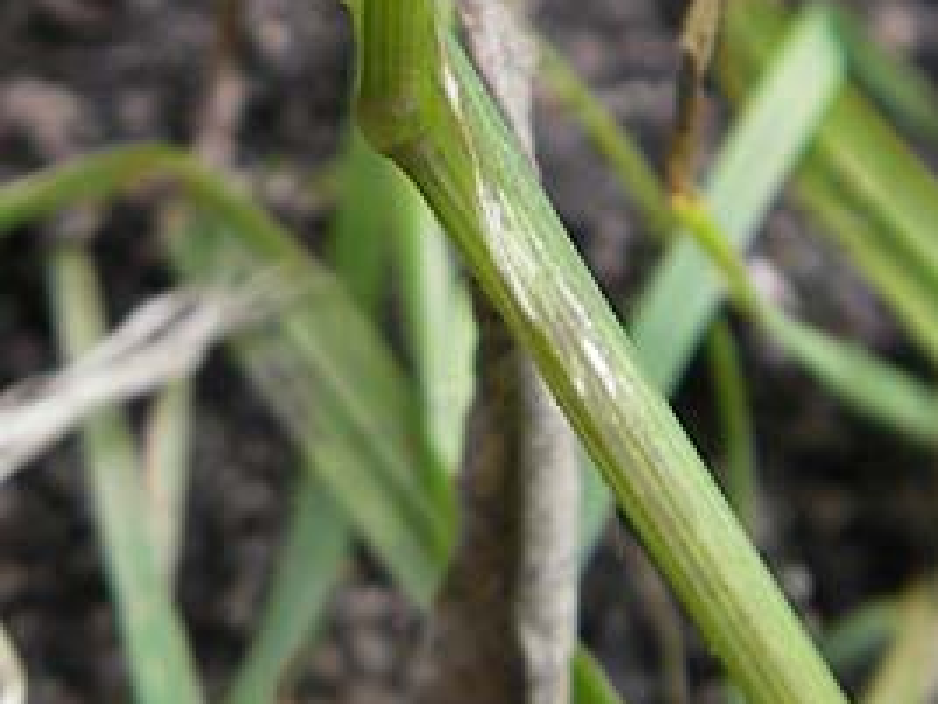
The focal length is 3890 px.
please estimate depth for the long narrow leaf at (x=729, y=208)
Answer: 11.4 centimeters
